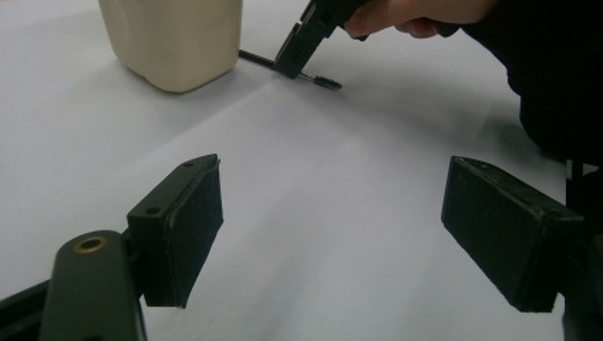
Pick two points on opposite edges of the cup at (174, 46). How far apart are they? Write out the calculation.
Actual span ~ 9.6 cm
Opposite edges: (113, 46), (239, 46)
Span in the image = 239 - 113 = 126 px
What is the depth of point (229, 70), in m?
0.270
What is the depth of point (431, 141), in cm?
27.3
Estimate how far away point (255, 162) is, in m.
0.218
